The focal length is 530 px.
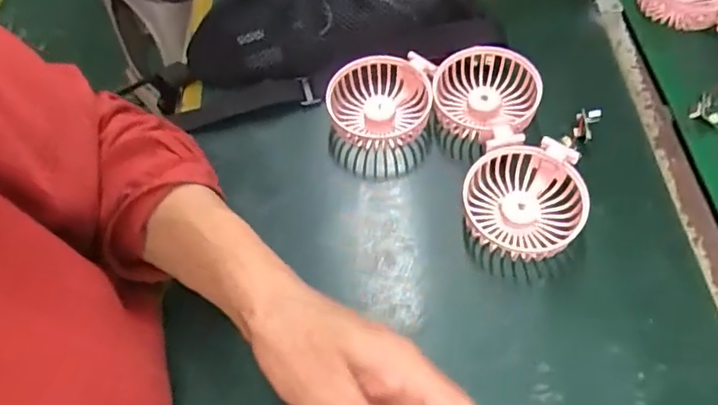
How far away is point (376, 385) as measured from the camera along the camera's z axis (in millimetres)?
243

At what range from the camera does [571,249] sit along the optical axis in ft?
1.313

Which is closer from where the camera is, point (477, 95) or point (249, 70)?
point (477, 95)

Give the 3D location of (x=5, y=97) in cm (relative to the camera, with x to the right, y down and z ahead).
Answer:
(-18.1, -5.4, 27.2)

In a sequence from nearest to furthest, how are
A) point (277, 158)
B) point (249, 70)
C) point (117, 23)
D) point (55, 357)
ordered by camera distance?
1. point (55, 357)
2. point (277, 158)
3. point (249, 70)
4. point (117, 23)

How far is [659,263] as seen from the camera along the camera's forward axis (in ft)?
1.241

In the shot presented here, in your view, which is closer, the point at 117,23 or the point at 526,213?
the point at 526,213

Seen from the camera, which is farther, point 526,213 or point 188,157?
point 526,213

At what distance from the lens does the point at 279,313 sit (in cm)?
25.6

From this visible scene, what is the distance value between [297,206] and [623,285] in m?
0.253

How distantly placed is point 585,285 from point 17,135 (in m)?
0.374

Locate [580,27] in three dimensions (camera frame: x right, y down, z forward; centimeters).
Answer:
(20.5, -16.2, 49.2)

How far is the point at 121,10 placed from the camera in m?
1.273

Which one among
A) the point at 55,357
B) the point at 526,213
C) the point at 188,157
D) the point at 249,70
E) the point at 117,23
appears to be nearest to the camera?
the point at 55,357

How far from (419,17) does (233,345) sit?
1.046 ft

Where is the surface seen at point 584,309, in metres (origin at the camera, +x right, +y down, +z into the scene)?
(0.163, 0.077, 0.383)

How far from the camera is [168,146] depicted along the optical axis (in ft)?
1.129

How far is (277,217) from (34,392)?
21.7cm

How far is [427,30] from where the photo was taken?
0.480 metres

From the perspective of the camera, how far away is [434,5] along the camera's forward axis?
0.469m

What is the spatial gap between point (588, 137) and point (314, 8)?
0.875 feet

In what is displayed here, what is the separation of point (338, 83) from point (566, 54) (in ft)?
0.683

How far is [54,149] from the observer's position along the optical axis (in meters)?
0.301
